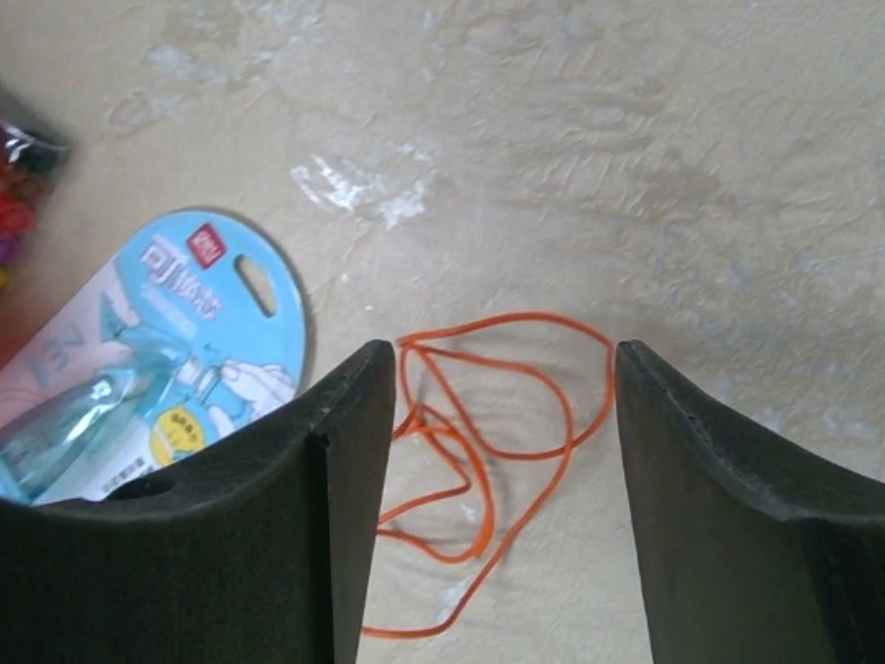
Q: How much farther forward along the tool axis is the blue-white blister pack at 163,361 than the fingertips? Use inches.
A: Around 1.8 in forward.
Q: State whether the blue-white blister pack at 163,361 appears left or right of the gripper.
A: left
